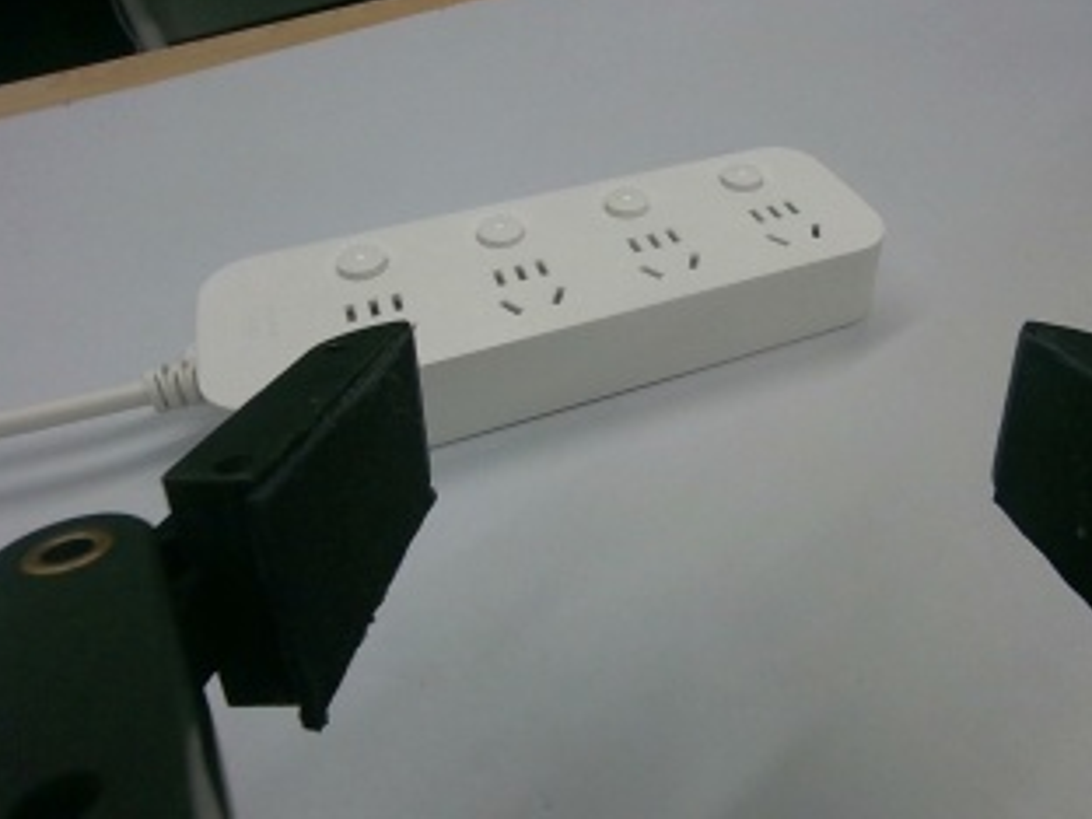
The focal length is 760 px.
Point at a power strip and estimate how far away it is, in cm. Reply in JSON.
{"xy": [579, 292], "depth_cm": 21.7}
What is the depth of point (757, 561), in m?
0.19
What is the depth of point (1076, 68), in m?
0.41
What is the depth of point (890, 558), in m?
0.19
